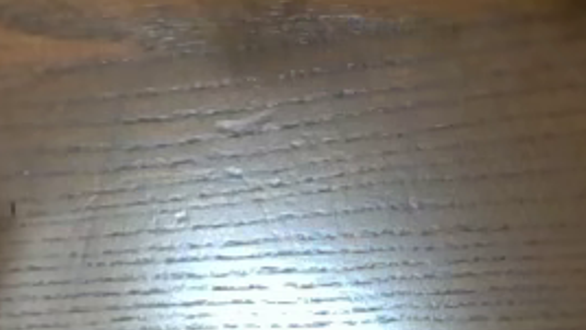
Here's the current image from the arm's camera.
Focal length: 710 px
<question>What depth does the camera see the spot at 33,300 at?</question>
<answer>0.178 meters</answer>
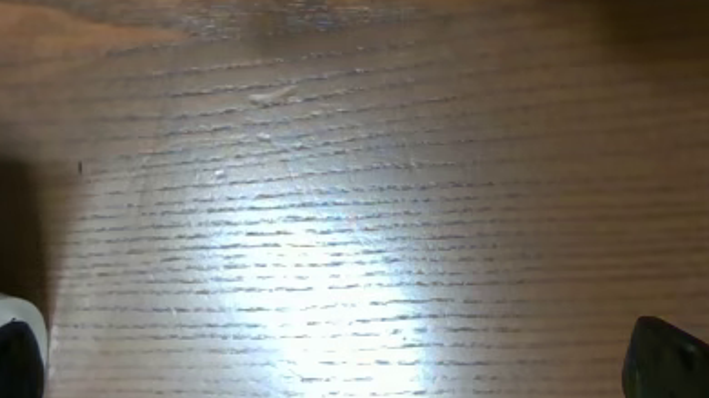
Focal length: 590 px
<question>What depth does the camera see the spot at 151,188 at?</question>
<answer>0.168 meters</answer>
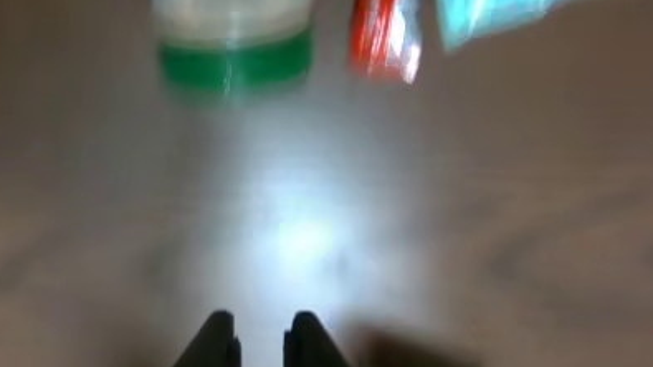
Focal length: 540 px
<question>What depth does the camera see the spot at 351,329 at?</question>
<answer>0.342 meters</answer>
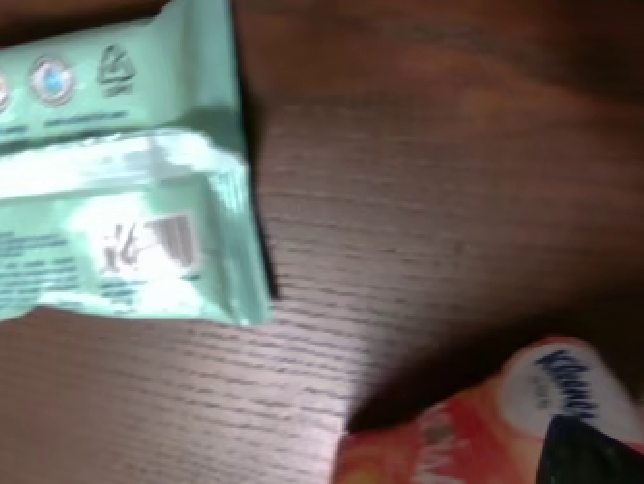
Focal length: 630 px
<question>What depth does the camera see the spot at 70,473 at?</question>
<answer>0.207 meters</answer>
